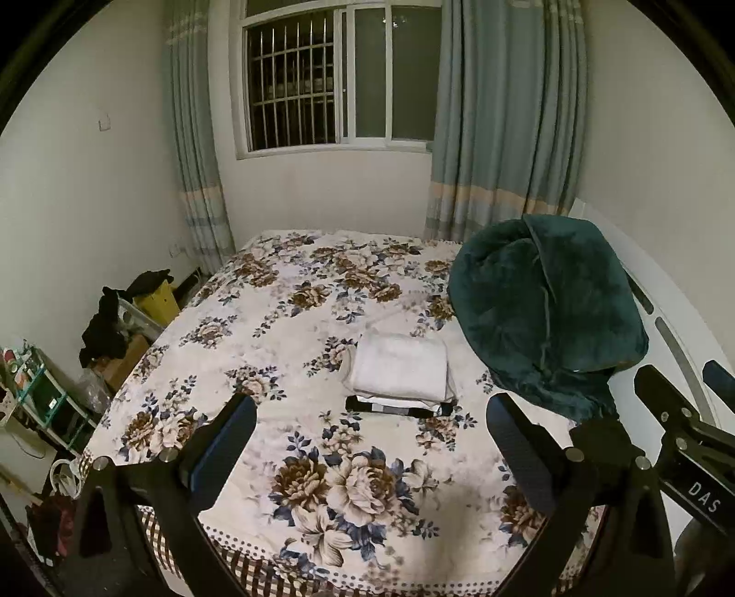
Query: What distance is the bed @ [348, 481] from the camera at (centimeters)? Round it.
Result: Estimated at 58 centimeters.
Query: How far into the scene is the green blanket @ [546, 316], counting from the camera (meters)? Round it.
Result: Around 0.80 meters.
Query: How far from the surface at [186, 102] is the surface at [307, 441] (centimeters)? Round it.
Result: I get 209 centimeters.
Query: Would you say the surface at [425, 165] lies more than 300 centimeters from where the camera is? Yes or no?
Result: No.
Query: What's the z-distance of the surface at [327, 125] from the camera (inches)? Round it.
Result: The camera is 63 inches from the surface at [327, 125].
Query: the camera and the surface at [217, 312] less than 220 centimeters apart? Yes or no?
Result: Yes.
